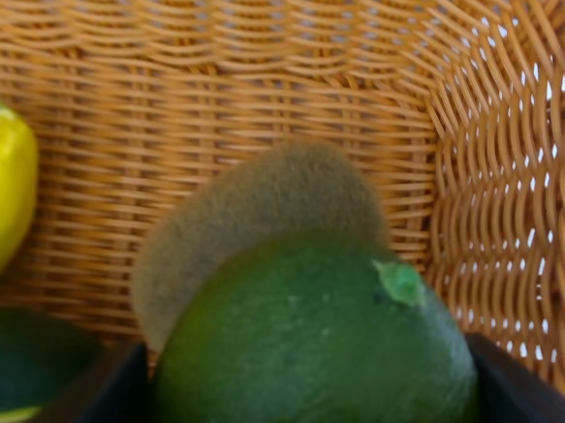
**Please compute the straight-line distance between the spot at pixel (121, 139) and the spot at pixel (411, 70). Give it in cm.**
About 11.7 centimeters.

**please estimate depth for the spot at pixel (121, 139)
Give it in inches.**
About 9.2 inches.

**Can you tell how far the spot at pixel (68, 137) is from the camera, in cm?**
About 23.0 centimeters.

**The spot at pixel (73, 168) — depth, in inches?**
About 9.1 inches.

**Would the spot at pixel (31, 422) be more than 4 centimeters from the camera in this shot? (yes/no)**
Yes.

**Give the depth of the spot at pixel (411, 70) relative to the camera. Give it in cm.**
About 23.4 centimeters.

